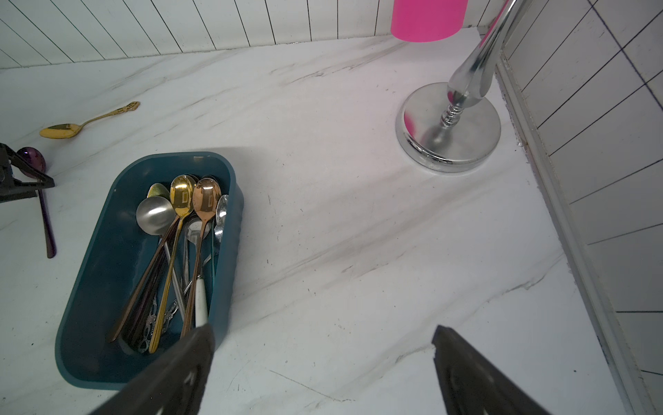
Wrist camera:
Scanning sideways across the image, starting from which edge, right or left, would the long thin gold spoon at (183, 183) turn up later?
(1) right
(2) left

1

If this photo were flipped horizontally, would the long thin gold spoon at (183, 183) appear on the left or right side of the gripper?
(1) left
(2) right

2

